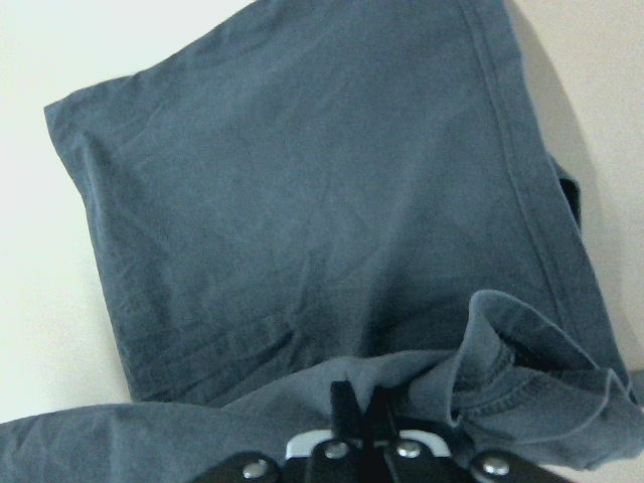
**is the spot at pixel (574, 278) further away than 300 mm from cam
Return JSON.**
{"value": false}

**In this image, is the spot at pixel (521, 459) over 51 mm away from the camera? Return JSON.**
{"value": true}

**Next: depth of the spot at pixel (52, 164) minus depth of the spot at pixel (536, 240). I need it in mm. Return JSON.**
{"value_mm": 208}

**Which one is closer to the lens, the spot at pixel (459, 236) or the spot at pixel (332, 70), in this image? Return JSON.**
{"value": "spot at pixel (459, 236)"}

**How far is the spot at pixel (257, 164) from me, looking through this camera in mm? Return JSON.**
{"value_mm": 300}

